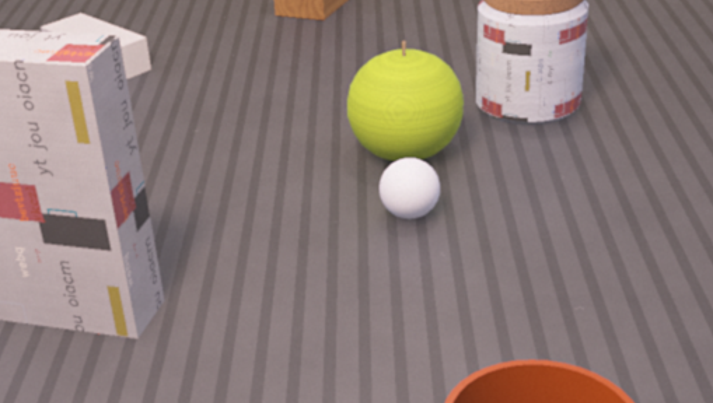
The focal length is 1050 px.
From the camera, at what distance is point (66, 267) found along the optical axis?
587mm

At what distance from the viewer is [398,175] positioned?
2.250 ft

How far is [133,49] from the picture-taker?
3.065 feet

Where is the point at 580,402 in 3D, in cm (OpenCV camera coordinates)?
(9.3, 8.4, 43.8)

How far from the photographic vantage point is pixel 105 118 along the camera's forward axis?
0.541 metres

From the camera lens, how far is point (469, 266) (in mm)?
654

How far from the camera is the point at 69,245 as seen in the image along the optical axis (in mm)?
578

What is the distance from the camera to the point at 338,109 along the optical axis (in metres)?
0.861

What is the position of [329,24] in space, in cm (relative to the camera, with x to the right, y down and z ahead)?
(-2.6, -17.2, 103.1)

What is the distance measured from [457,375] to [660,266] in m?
0.163

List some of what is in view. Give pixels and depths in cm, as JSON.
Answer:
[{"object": "jar", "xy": [531, 44], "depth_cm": 78.1}]

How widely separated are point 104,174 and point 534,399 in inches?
9.90

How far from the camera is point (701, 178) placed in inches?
29.04
